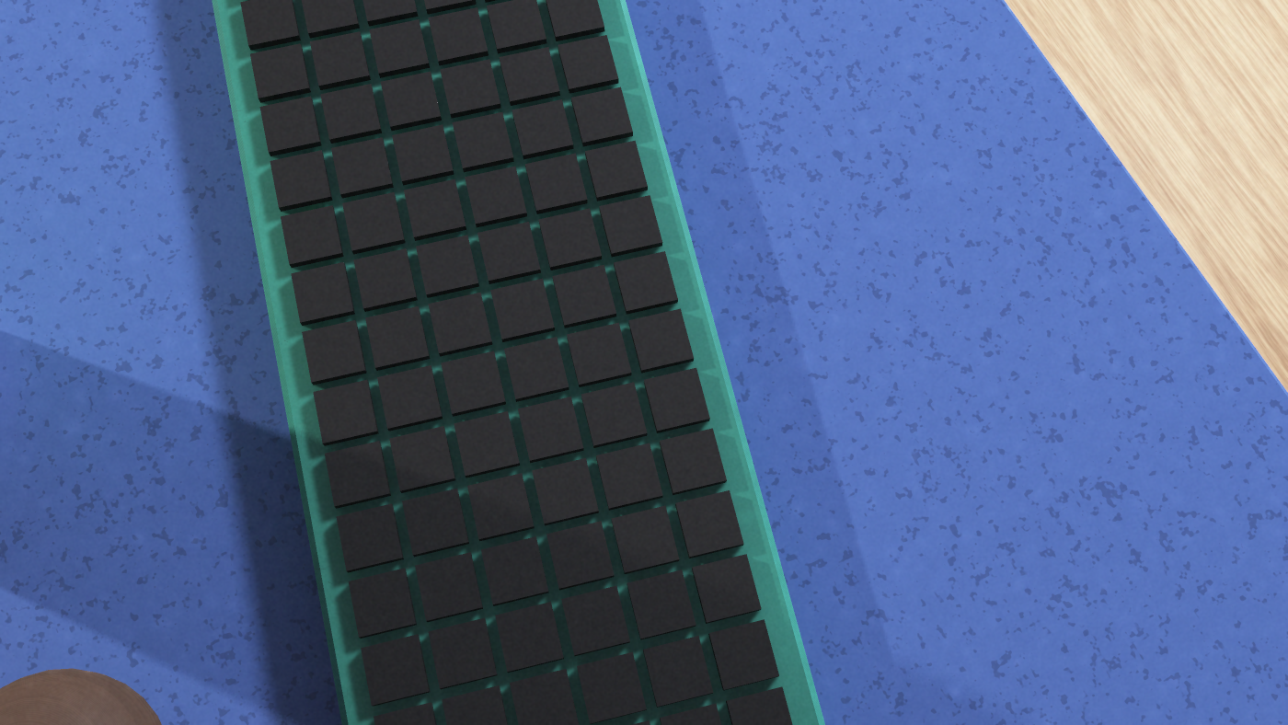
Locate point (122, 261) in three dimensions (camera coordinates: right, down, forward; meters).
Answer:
(-0.163, -0.031, 0.446)

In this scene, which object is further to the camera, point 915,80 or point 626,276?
point 915,80

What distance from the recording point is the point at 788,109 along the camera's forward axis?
467 mm

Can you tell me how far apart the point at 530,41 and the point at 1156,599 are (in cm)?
25.6

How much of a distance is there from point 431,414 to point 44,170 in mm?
155

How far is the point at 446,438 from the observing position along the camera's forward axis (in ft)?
1.362

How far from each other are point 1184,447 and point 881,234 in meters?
0.113

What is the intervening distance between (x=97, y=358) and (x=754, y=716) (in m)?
0.225

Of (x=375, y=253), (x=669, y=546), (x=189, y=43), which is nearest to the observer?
(x=669, y=546)

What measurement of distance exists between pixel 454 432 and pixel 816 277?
0.124m

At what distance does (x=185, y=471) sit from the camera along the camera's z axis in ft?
1.399

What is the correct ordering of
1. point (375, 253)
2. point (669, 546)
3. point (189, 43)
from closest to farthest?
point (669, 546) → point (375, 253) → point (189, 43)

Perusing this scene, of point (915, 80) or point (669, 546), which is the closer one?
point (669, 546)

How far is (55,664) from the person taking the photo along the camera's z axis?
0.409 metres

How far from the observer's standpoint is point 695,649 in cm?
39.7

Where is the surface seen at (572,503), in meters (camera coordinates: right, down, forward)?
(-0.020, 0.040, 0.409)

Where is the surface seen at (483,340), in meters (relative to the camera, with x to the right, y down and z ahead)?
(-0.048, -0.006, 0.423)

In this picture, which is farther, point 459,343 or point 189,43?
point 189,43

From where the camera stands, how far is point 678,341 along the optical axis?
1.392 ft

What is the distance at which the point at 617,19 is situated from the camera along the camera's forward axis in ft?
1.507

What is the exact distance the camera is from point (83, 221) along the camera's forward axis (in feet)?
1.475

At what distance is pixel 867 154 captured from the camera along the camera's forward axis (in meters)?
0.463

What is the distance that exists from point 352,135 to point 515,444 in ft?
0.365
